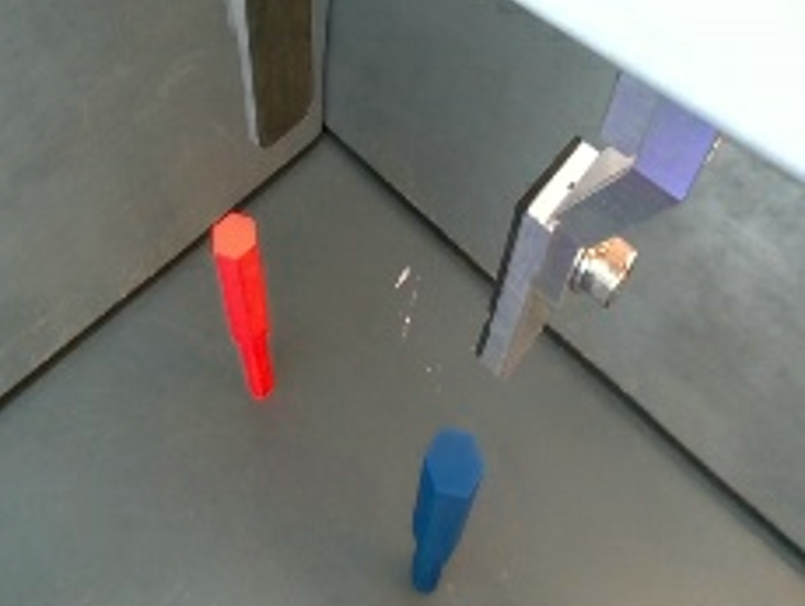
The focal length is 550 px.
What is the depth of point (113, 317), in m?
0.362
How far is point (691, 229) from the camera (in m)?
0.308
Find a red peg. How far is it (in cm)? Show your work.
Position in the image: (246, 306)
Opposite edges: (230, 215), (258, 399)
Size in the image = √((258 - 230)² + (399 - 215)²) = 186 px
Actual size ≈ 10.0 cm
Depth = focal length × actual size / size in the image = 550 × 10.0 / 186 = 29.6 cm
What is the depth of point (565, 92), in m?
0.331
